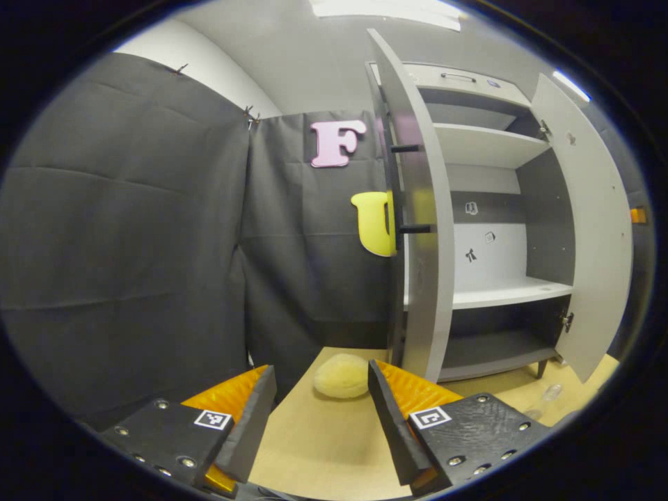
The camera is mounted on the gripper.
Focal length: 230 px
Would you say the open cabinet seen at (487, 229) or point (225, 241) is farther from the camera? Point (225, 241)
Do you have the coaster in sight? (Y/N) N
